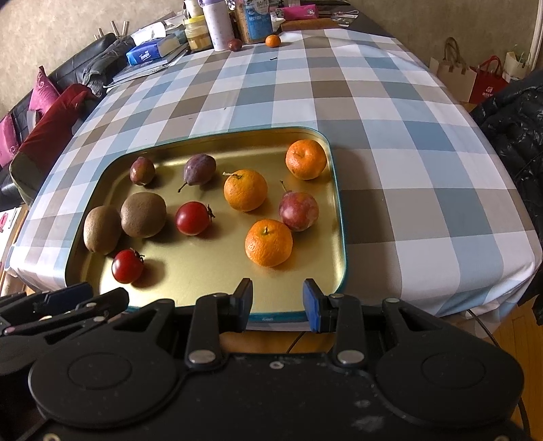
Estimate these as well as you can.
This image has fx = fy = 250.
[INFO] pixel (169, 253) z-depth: 25.0 cm.
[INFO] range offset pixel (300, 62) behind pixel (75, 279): 22.6 cm.
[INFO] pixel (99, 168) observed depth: 36.4 cm.
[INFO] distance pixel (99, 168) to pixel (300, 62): 44.7 cm.
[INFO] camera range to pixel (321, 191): 26.4 cm.
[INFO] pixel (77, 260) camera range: 23.7 cm.
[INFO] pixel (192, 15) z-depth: 56.8 cm.
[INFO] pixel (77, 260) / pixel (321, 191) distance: 30.5 cm.
